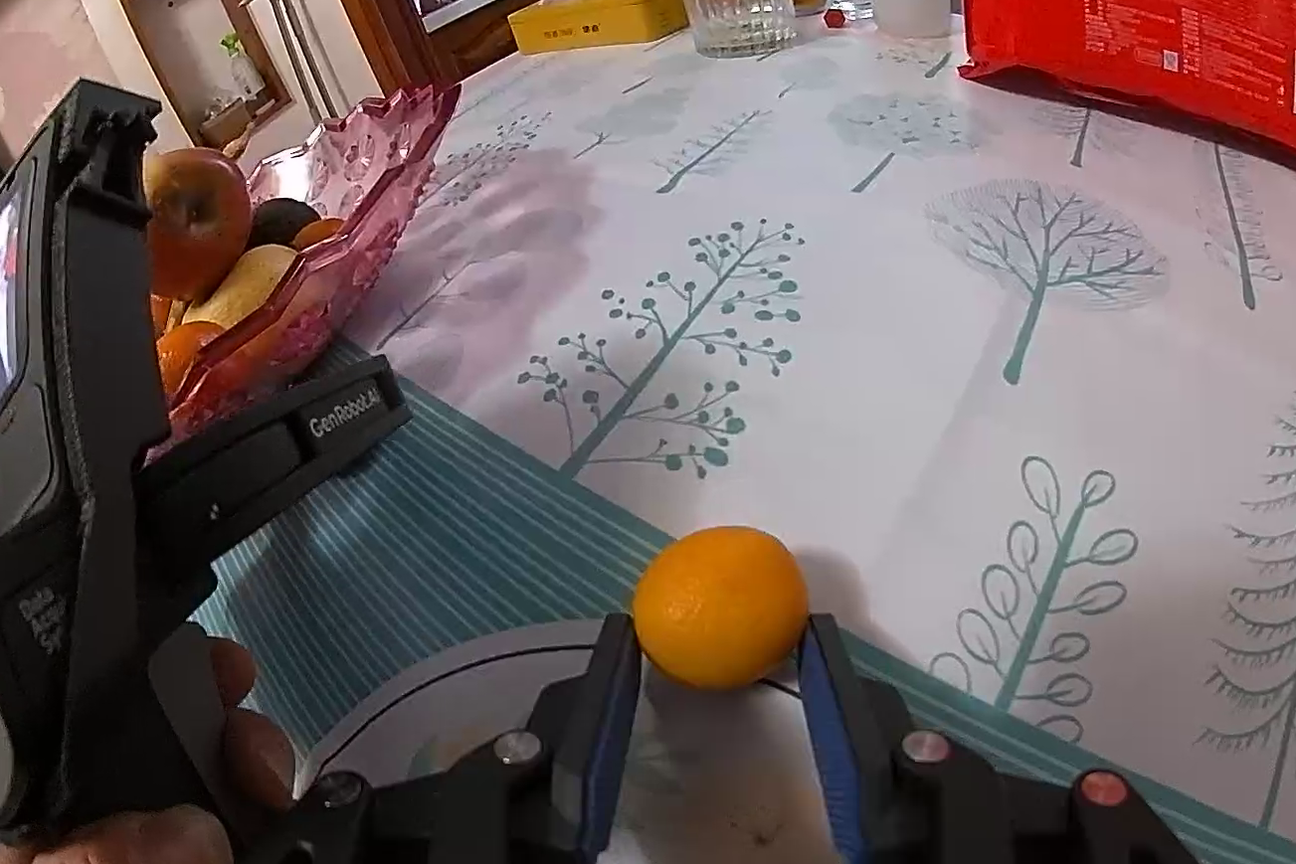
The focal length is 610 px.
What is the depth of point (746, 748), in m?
0.12
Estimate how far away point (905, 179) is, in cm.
22.7
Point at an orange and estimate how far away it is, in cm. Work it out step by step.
Location: (724, 603)
Edges: (642, 647), (799, 569)
Apparent size = sqrt((799 - 642)^2 + (647 - 569)^2) = 175 px
Real size: about 3.4 cm
Depth = focal length * real size / apparent size = 610 * 3.4 / 175 = 11.9 cm
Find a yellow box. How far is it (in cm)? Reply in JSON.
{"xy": [630, 10], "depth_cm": 39.5}
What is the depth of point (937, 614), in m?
0.13
